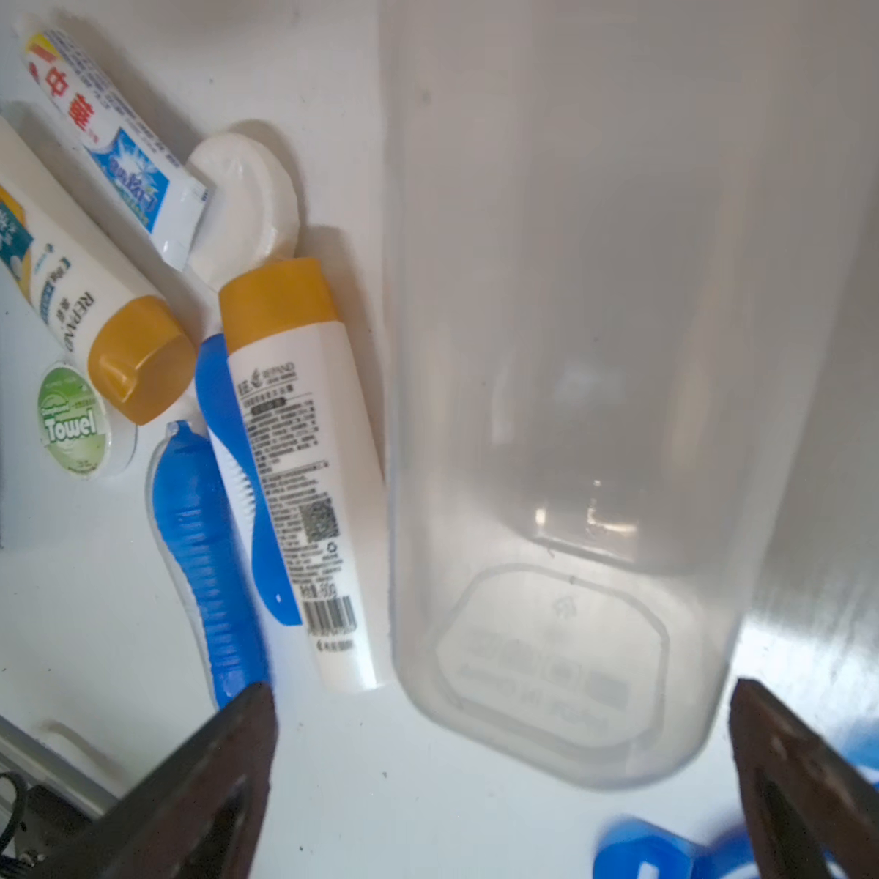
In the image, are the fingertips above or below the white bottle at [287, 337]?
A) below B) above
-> A)
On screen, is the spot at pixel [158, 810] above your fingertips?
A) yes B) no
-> B)
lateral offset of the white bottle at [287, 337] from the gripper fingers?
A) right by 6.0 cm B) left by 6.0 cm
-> B)
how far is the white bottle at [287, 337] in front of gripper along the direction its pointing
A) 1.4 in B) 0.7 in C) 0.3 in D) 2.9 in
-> D)
